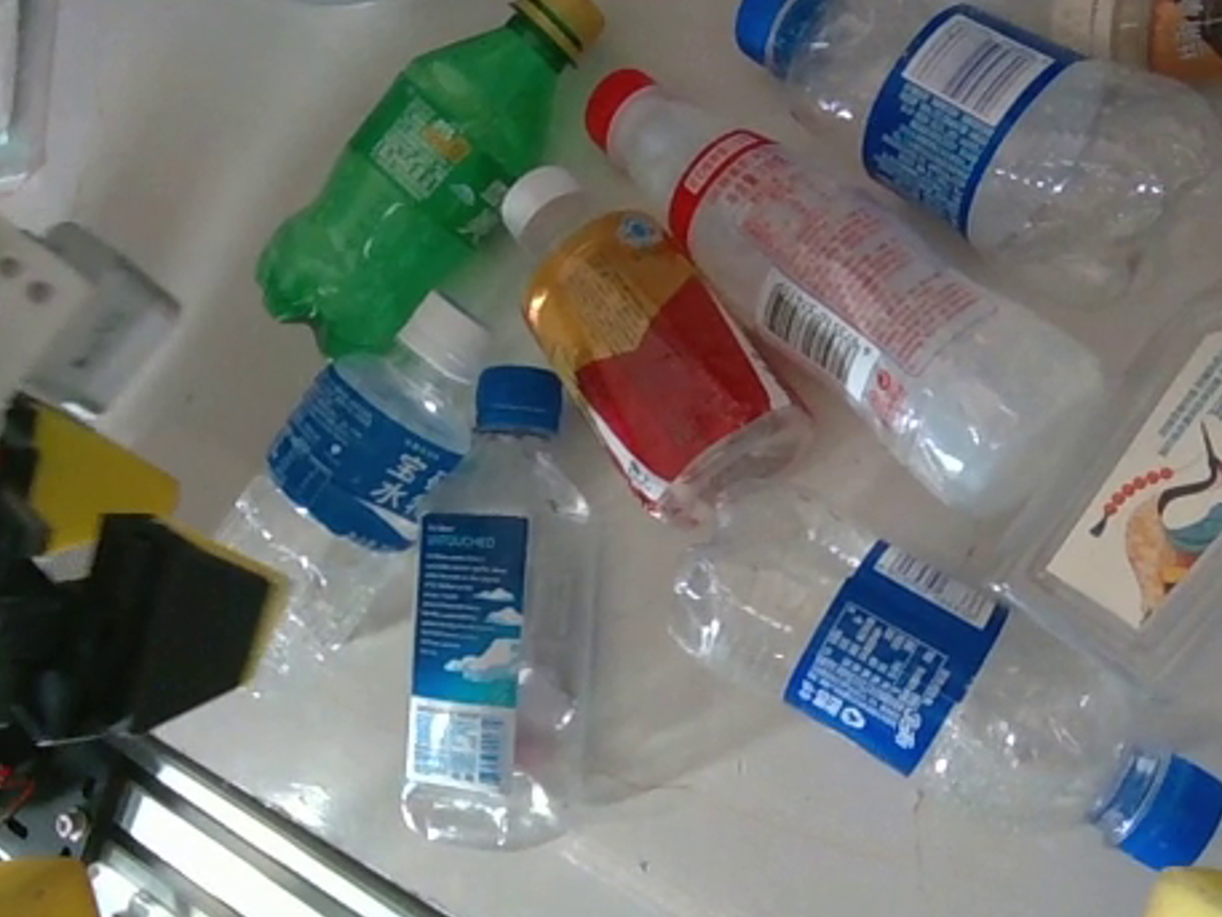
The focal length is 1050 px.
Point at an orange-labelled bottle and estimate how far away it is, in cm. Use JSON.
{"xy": [651, 367], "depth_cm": 32.1}
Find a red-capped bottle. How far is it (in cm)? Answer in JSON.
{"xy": [851, 300], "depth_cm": 29.8}
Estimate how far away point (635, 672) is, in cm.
37.5
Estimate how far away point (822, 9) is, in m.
0.328
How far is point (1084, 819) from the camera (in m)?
0.283
